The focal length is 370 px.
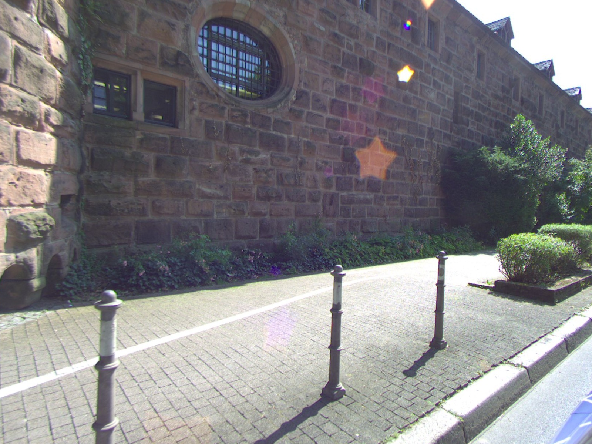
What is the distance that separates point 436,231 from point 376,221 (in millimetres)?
3756

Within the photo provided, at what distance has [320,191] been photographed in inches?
383

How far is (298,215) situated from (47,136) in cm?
578

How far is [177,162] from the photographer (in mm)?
7062

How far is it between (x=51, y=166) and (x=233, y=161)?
386cm

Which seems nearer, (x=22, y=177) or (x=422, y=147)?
(x=22, y=177)

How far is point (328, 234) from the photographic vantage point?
9.38m

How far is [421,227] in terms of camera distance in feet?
42.8

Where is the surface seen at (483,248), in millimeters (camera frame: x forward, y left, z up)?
(12419, -6374, -878)

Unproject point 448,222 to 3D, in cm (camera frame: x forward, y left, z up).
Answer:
(1427, -596, 0)

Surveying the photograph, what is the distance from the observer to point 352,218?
10.6 m

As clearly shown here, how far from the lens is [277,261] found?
26.1ft

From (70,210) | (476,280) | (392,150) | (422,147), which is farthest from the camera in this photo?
(422,147)

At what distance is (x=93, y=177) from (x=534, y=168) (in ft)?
51.6

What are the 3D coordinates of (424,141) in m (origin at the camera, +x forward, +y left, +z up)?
(12.90, -4.56, 2.75)

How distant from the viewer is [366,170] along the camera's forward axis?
1091 cm

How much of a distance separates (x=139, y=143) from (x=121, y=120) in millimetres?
465

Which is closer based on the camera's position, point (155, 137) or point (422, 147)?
point (155, 137)

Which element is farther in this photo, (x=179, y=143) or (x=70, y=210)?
(x=179, y=143)

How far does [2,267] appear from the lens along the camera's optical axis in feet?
12.4

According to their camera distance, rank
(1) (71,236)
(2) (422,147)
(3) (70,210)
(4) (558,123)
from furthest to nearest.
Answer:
1. (4) (558,123)
2. (2) (422,147)
3. (3) (70,210)
4. (1) (71,236)

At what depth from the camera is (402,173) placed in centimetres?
1215

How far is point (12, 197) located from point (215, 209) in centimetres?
407
